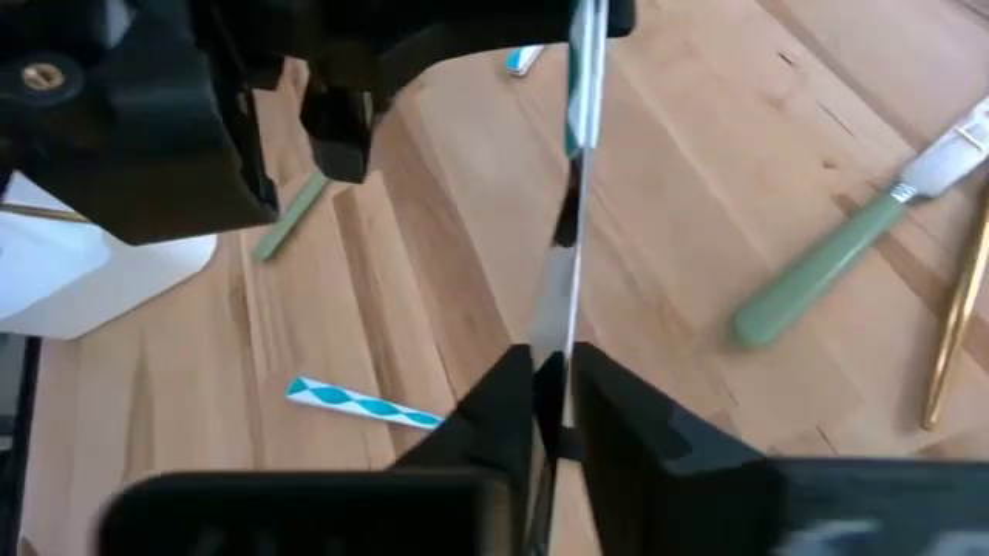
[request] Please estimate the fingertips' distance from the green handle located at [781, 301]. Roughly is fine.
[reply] 7 in
